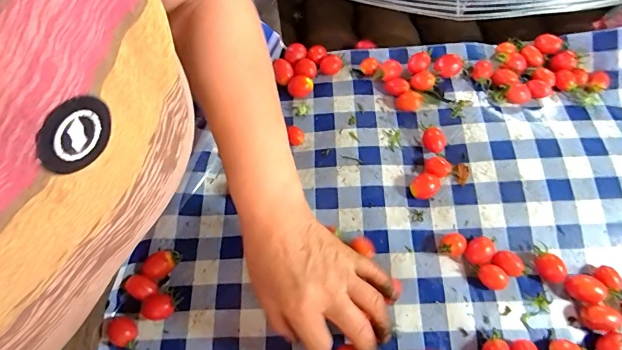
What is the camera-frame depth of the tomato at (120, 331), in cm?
36.5
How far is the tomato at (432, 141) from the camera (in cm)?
44.3
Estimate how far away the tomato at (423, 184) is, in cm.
42.0
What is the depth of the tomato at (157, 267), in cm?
39.3
